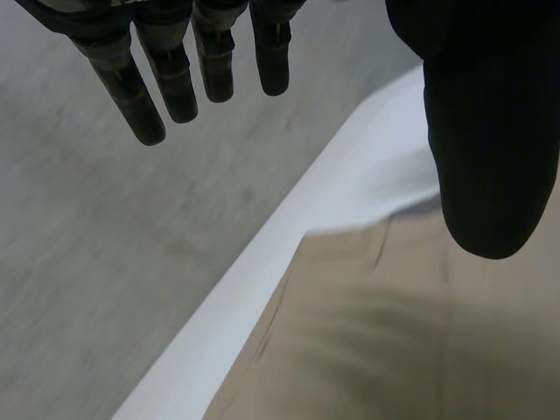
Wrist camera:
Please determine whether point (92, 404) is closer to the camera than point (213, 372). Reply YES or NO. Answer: NO.
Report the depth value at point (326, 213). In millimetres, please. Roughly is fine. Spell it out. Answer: Five hundred twenty-two millimetres.
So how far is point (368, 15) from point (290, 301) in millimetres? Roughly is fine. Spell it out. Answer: Nine hundred thirty-five millimetres.
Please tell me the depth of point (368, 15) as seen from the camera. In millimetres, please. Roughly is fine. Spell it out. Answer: Nine hundred ninety-seven millimetres.
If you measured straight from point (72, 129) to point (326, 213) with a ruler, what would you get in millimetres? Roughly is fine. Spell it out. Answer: Four hundred seventy-four millimetres.
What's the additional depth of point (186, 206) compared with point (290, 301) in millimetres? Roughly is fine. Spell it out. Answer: Two hundred seventy-eight millimetres.
